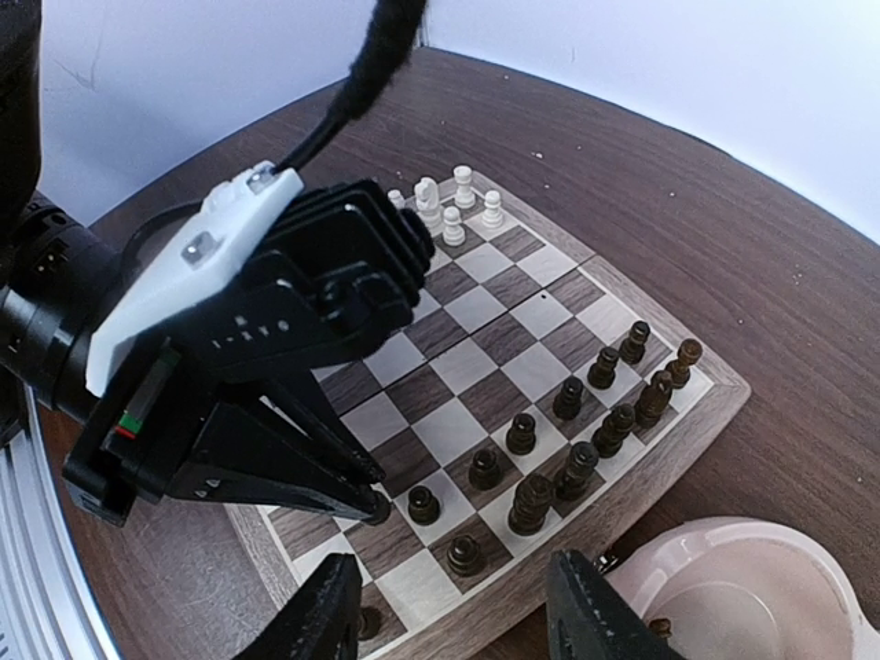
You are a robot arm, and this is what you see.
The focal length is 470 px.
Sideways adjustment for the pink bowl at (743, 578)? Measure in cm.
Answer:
right: 15.7
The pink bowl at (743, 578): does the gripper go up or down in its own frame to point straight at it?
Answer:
down
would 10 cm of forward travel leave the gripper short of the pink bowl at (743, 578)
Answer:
no
